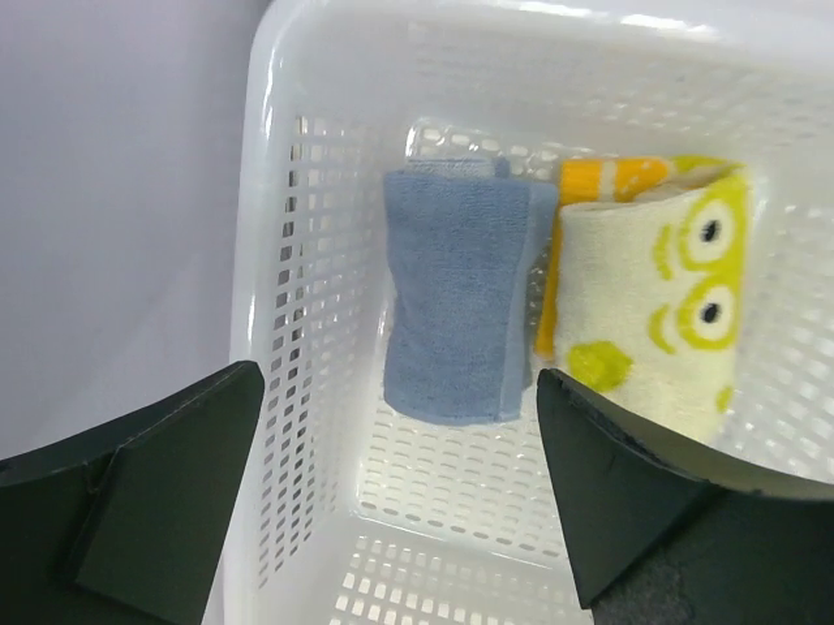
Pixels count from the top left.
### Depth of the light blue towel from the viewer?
23.9 centimeters

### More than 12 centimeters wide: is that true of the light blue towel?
no

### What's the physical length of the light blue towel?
12.6 centimeters

